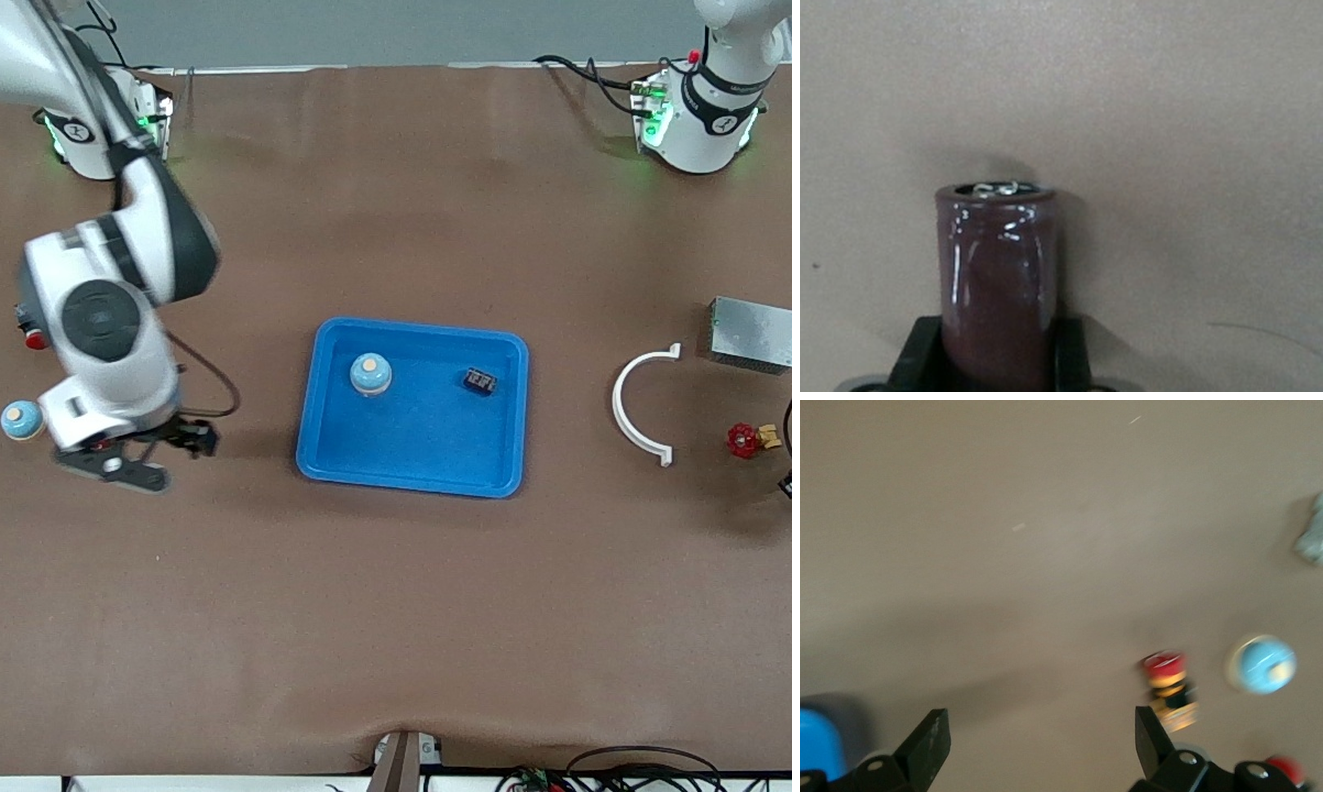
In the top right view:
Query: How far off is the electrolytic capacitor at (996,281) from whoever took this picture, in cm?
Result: 13.9 centimetres.
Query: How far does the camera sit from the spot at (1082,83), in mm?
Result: Somewhere near 153 millimetres.
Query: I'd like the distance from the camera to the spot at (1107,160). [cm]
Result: Somewhere near 15.6 centimetres.
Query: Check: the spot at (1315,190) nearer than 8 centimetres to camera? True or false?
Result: False
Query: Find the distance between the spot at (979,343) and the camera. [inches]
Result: The depth is 5.6 inches.
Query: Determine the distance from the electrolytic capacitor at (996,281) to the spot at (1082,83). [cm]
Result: approx 5.5 centimetres
